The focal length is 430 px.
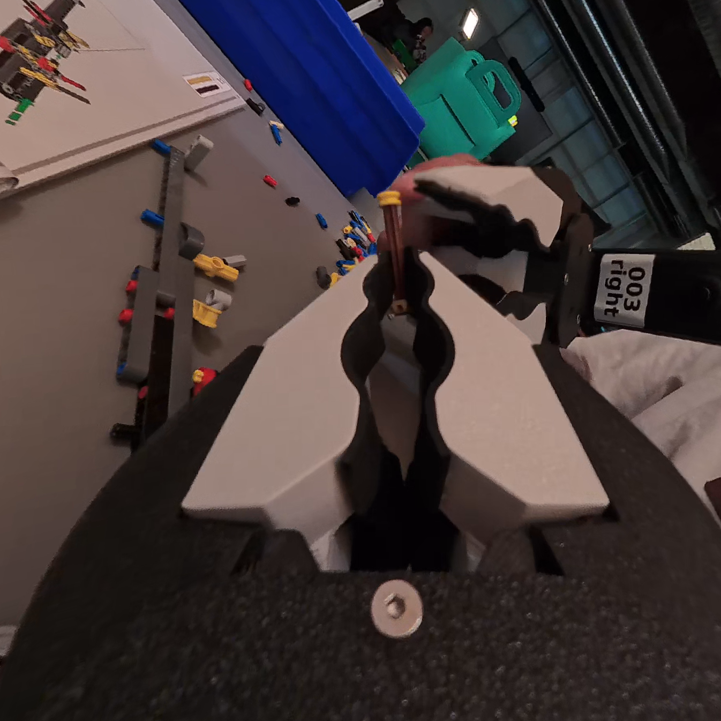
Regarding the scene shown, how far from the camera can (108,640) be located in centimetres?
5.8

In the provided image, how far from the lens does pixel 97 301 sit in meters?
0.174

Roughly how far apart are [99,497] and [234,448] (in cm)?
2.0

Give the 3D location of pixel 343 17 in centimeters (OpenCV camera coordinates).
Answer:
(-2.1, -44.6, 50.8)

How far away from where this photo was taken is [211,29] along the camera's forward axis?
38.7 centimetres

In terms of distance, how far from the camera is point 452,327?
0.324ft

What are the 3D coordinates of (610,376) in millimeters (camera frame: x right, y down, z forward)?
(250, 12, 407)

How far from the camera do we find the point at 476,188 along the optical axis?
0.434 ft

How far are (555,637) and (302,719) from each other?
0.089 ft

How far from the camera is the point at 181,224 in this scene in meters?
0.218

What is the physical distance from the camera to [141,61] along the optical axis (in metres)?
0.273

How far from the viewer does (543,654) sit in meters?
0.049

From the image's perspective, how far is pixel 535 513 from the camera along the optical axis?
6.5 cm

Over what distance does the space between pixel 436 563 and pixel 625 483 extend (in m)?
0.172

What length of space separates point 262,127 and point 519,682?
0.428m

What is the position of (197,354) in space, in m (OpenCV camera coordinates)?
(-0.070, -0.006, 0.200)

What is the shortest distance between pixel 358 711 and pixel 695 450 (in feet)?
1.178

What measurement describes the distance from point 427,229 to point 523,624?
0.179 m
